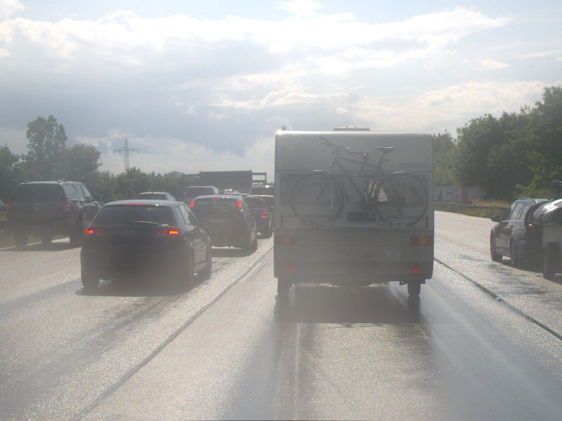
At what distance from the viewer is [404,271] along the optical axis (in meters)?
15.8

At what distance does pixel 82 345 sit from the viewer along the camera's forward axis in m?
12.0

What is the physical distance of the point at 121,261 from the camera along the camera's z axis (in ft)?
59.3

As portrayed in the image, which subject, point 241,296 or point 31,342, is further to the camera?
point 241,296

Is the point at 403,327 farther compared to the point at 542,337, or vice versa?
the point at 403,327

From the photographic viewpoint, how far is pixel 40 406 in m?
8.39

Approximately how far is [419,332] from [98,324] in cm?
443

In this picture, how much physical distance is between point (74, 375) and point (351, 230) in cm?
607

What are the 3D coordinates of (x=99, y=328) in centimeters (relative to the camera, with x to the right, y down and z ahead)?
(-204, 132, 1346)

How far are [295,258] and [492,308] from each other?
271cm

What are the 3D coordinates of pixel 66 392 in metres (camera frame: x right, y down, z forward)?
(-1.64, 1.38, 9.16)

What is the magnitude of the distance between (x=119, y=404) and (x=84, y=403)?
9.8 inches

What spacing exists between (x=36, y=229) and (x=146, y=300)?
16.7 metres

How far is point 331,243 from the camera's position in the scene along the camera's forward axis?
15.8 m

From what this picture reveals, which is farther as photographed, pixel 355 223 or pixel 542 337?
pixel 355 223

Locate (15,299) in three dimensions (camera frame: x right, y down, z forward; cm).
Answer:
(-375, 124, 1698)

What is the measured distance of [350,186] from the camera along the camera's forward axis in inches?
620

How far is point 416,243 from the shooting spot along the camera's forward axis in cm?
1574

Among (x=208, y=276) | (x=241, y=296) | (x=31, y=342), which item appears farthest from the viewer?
(x=208, y=276)

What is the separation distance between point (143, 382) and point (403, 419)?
2376 millimetres

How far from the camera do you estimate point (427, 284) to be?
16216 millimetres

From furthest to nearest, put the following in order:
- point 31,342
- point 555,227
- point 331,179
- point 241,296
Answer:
point 555,227
point 241,296
point 331,179
point 31,342

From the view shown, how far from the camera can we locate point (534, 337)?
12879 millimetres
